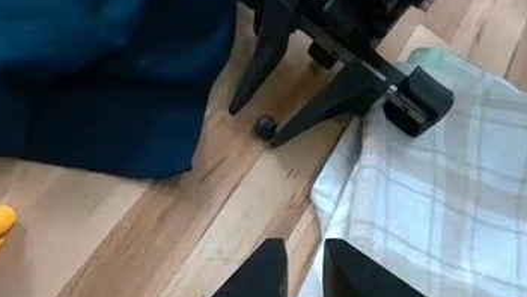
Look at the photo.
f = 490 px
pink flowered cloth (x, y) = no pink flowered cloth in view
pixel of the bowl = not in the image
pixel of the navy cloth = 70,26
